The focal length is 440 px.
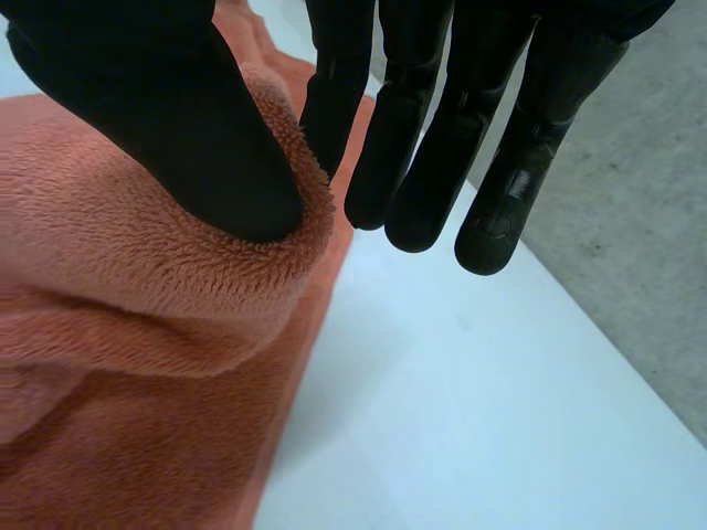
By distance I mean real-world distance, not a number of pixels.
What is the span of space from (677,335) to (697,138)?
0.870ft

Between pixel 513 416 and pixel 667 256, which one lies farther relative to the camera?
pixel 667 256

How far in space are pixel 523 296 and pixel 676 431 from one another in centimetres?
28.1

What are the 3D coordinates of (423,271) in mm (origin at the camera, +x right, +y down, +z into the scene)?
(73, 10, 433)

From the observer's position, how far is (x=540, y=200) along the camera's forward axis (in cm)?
68.5

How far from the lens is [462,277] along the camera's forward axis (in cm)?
47.7

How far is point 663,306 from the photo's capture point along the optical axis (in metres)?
0.60

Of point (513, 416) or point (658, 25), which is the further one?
point (658, 25)

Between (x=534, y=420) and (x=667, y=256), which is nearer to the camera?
(x=534, y=420)

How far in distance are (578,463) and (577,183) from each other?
0.42m

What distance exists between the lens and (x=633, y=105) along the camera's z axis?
0.59m

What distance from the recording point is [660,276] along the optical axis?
603 mm

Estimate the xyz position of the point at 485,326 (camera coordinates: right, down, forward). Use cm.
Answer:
(13.6, 6.5, 43.6)

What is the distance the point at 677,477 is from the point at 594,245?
312 millimetres

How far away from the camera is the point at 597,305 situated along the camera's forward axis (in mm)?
656

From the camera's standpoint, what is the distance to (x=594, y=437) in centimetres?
42.5

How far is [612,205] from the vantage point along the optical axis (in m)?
0.63
